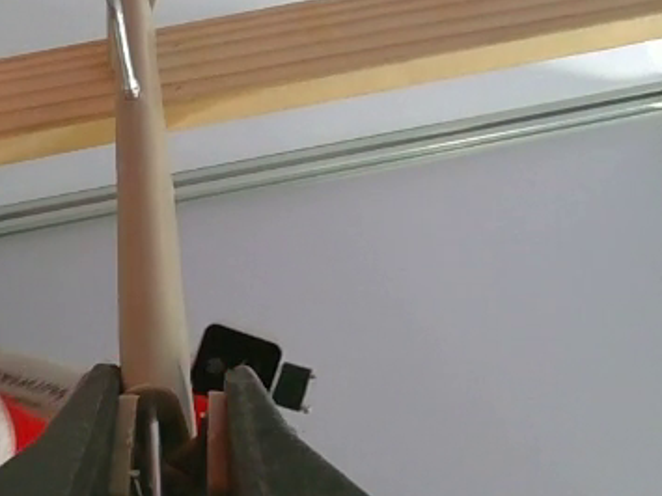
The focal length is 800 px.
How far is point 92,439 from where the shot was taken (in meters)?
0.099

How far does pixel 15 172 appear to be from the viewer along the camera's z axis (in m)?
0.817

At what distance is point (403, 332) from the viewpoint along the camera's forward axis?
887 mm

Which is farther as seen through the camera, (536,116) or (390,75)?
(536,116)

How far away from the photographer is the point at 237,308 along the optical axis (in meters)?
0.878

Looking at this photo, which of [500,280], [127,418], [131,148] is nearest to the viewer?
[127,418]

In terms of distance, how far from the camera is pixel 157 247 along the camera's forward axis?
0.513 ft

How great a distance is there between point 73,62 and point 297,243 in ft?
2.018

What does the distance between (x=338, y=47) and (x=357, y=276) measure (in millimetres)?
597

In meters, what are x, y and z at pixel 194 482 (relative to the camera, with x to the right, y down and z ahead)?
(-0.022, 0.038, 0.127)

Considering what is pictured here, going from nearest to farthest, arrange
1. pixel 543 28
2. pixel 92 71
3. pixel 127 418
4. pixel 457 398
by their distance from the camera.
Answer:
pixel 127 418, pixel 92 71, pixel 543 28, pixel 457 398

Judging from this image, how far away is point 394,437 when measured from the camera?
2.750 ft

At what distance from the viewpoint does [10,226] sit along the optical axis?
86.9cm

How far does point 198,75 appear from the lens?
1.021 ft

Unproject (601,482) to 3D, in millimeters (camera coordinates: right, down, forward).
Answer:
(259, 230, 836)

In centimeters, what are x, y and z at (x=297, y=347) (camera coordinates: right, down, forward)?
(-3.9, 10.7, 86.3)

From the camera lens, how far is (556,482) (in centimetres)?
83.3

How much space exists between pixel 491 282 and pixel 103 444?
846mm

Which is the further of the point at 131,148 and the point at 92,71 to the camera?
the point at 92,71

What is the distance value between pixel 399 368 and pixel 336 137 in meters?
0.276

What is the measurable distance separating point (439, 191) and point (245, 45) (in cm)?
66.4

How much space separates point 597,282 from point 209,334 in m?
0.638

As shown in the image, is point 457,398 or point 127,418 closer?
point 127,418
